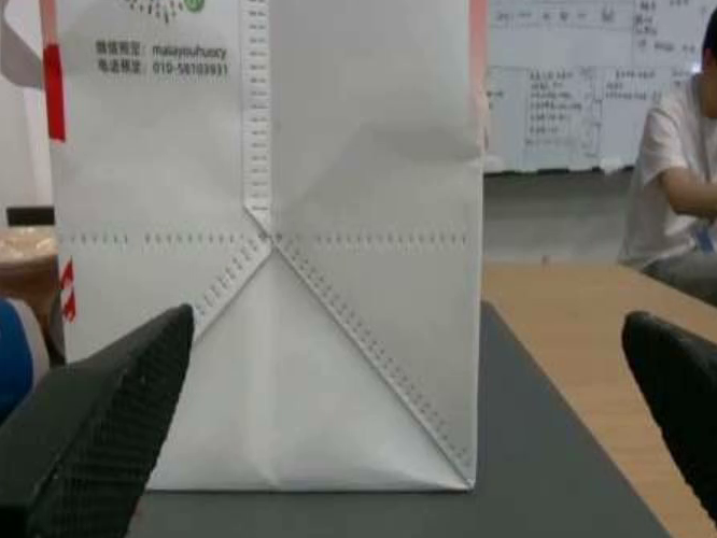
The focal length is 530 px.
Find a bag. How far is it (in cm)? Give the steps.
Position in the image: (264, 97)
Opposite edges: (55, 200), (480, 200)
Apparent span = 480 − 55 = 425 px
Real span ≈ 19.2 cm
Depth = focal length × real span ÷ apparent span = 530 × 19.2 ÷ 425 = 23.9 cm
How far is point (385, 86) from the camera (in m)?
0.227
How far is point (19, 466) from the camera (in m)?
0.072
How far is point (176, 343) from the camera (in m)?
0.114
